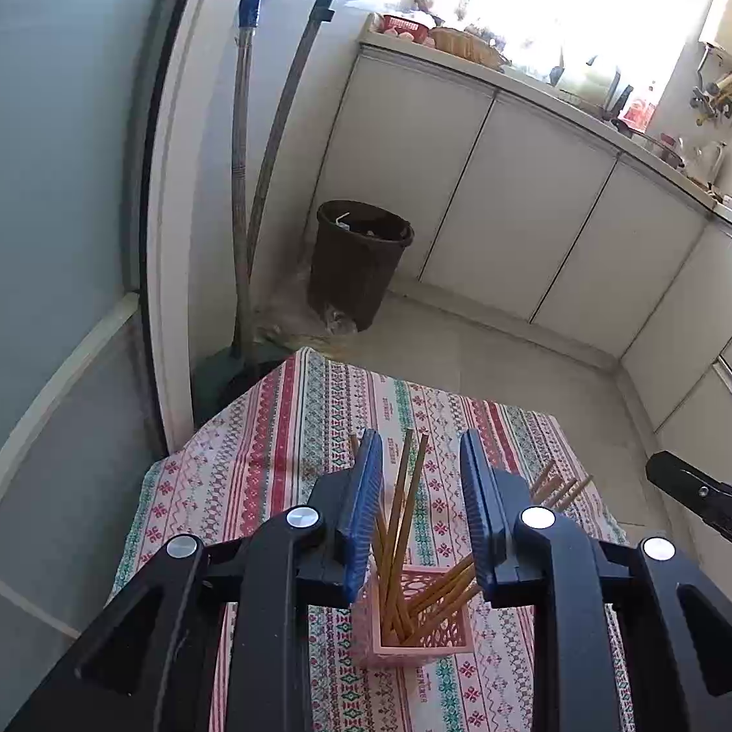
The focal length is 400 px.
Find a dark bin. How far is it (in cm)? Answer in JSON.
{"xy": [354, 264], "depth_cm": 94.2}
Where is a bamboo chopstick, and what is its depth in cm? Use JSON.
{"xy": [398, 563], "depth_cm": 25.6}
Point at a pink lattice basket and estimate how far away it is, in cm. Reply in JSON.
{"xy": [452, 636], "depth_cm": 25.6}
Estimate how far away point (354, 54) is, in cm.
87.2
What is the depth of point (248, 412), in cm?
47.9
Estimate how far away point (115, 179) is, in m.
0.200
